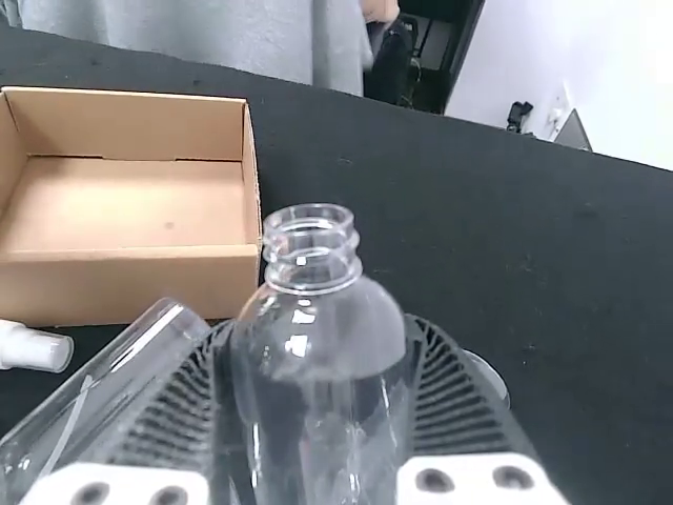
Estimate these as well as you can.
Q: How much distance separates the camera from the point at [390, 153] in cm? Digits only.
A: 39.1
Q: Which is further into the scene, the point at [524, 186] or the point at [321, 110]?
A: point at [321, 110]
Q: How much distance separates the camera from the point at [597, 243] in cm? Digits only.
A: 33.2
